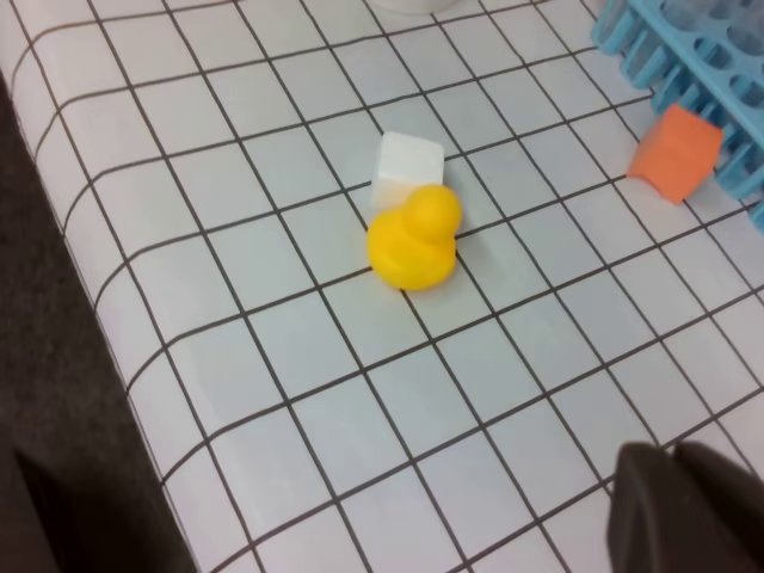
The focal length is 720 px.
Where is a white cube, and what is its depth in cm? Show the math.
Pixel: (406, 165)
Endpoints: (376, 170), (442, 174)
Size in the image = √((442 − 376)² + (174 − 170)²) = 66 px
Actual size ≈ 3.4 cm
Depth = focal length × actual size ÷ size in the image = 720 × 3.4 ÷ 66 = 37.1 cm
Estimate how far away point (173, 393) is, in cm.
31.5
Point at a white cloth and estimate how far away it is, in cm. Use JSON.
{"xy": [300, 382], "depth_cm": 32.6}
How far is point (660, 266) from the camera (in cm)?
40.8
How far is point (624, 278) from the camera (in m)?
0.40
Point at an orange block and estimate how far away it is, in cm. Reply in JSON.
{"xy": [677, 151], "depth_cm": 41.4}
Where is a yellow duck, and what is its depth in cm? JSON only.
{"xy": [417, 239], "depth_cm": 34.5}
